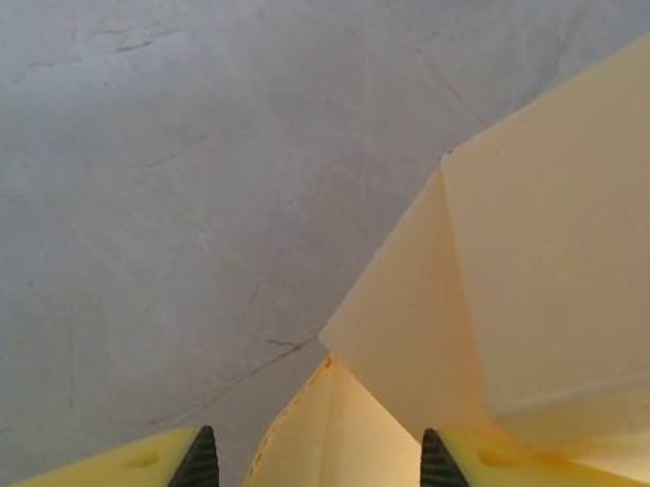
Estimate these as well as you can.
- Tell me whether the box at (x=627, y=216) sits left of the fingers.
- no
